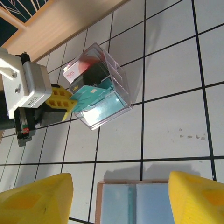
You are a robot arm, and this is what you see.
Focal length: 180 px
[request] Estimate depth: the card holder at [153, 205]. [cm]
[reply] Close to 24.0 cm.
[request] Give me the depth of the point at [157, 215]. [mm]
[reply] The depth is 232 mm.
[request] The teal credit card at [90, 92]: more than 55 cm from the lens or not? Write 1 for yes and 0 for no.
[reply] 0
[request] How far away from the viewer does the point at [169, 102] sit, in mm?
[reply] The camera is 288 mm from the point at [169, 102].
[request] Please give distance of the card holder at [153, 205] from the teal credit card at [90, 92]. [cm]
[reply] roughly 19.6 cm
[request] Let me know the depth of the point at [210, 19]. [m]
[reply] Roughly 0.294 m from the viewpoint.
